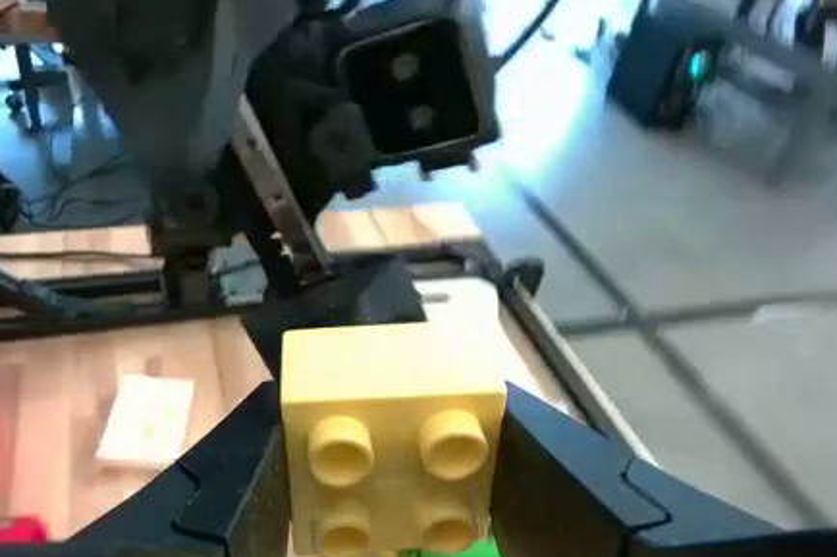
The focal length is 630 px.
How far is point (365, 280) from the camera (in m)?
0.208
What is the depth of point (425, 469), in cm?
8.9
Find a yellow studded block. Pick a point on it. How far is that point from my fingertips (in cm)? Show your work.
Where the fingertips would meet: pixel (395, 415), depth: about 10.9 cm
Yellow studded block: pixel (394, 438), depth: about 8.6 cm
Forward = object depth - fingertip depth = 8.6 - 10.9 = -2.3 cm
Right of the fingertips: about -0.2 cm
Down from the fingertips: about -0.1 cm
Straight-line distance = sqrt(forward^2 + right^2 + down^2) = sqrt((-2.3)^2 + (-0.2)^2 + (-0.1)^2) = 2.3 cm
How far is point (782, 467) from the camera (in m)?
1.726
